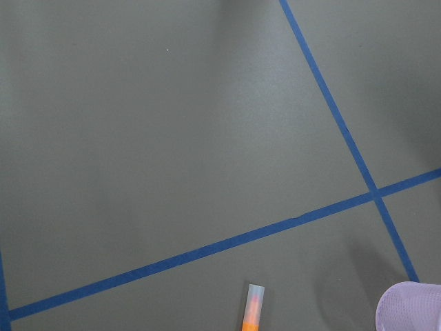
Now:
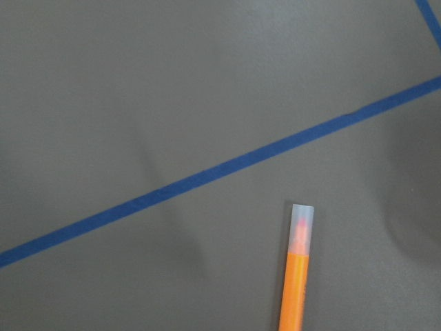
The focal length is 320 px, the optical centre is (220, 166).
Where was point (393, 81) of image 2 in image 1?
[327, 196]
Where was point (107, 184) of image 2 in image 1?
[113, 258]
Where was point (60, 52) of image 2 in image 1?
[93, 158]
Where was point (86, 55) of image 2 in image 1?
[111, 162]
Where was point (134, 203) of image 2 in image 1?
[132, 273]
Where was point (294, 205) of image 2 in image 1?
[250, 285]
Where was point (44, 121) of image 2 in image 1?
[74, 207]
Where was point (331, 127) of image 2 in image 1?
[281, 226]
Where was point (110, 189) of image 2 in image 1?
[115, 261]
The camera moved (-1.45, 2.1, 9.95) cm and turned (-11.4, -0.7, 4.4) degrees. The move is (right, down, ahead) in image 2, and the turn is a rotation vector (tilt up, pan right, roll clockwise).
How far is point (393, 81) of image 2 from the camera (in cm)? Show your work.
Same point in image 1: (327, 196)
Lens distortion: small
Without the rotation = (327, 196) rotated by (11.4, 0.7, -4.4) degrees = (331, 124)
Shift in x = 331 - 393 = -62 px
Pixels from centre = 331 - 220 = 111 px
Depth = (focal length * move right - pixels from centre * move ahead) / shift = (320 * (-1.45) - 111 * 9.95) / (-62) = (-464 - 1104.45) / (-62) = -1568.45 / (-62) = 25.3 cm
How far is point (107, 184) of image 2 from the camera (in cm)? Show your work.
Same point in image 1: (113, 258)
Lens distortion: small
Without the rotation = (113, 258) rotated by (11.4, 0.7, -4.4) degrees = (126, 199)
Shift in x = 126 - 107 = 19 px
Pixels from centre = 126 - 220 = -94 px
Depth = (focal length * move right - pixels from centre * move ahead) / shift = (320 * (-1.45) - (-94) * 9.95) / 19 = (-464 - (-935.3)) / 19 = 471.3 / 19 = 24.8 cm
